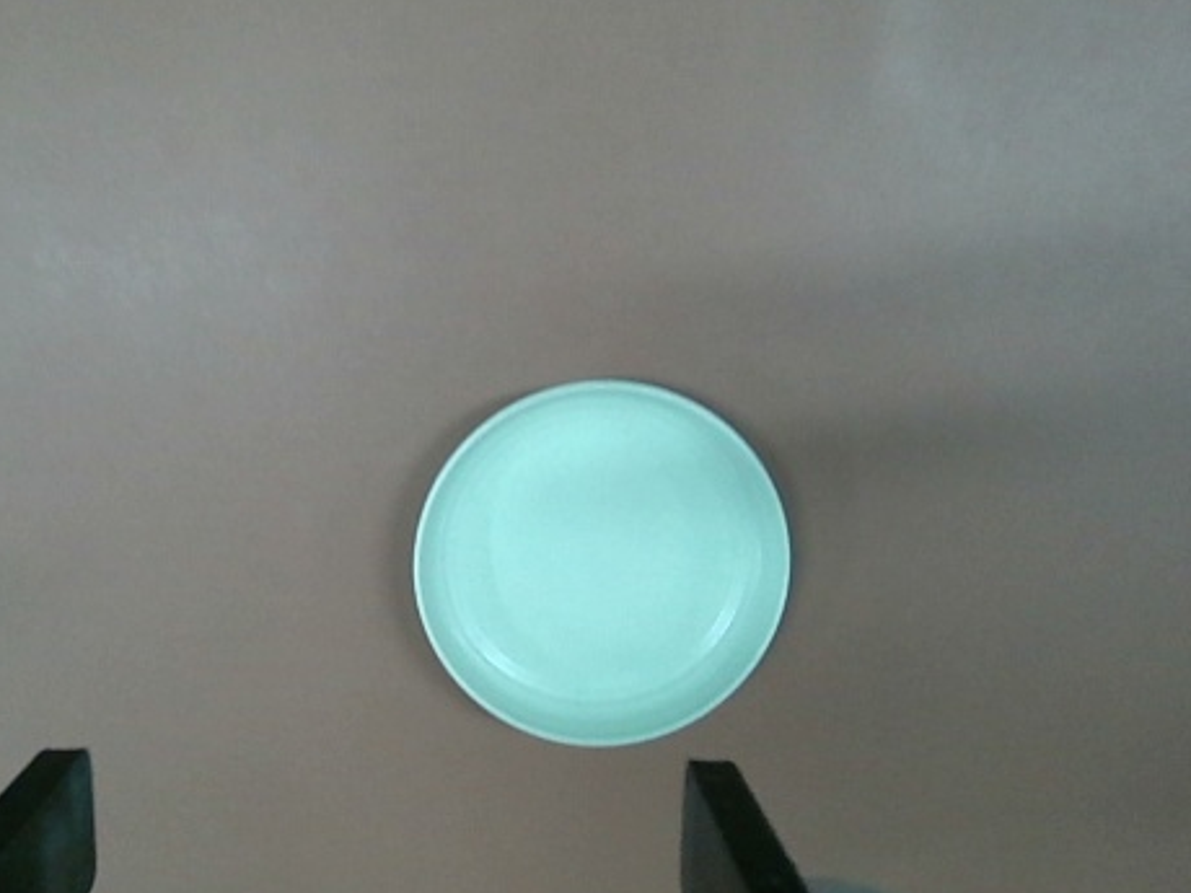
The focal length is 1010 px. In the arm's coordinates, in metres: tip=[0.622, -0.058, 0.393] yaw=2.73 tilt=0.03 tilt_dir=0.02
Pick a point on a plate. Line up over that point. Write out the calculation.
Plate: at (604, 537)
Going straight down, the gripper lands at: (455, 475)
Offset right in the picture ~ 0.081 m
Offset up in the picture ~ -0.039 m
Picture right, in the arm's axes = (cos(yaw), sin(yaw)) = (cos(2.73), sin(2.73)) = (-0.916, 0.400)
Picture up, in the arm's axes = (-sin(yaw), cos(yaw)) = (-0.400, -0.916)
Move = offset right * picture right + offset up * picture up = 0.081 * (-0.916, 0.400) + (-0.039) * (-0.400, -0.916) = (-0.059, 0.068) m
Target = tip + move = (0.622, -0.058) + (-0.059, 0.068) = (0.563, 0.010) m
Length of the move = sqrt((-0.059)**2 + 0.068**2) = 0.090 m
Lined up before the move (within 0.02 m)? 0.090 >= 0.02, so no
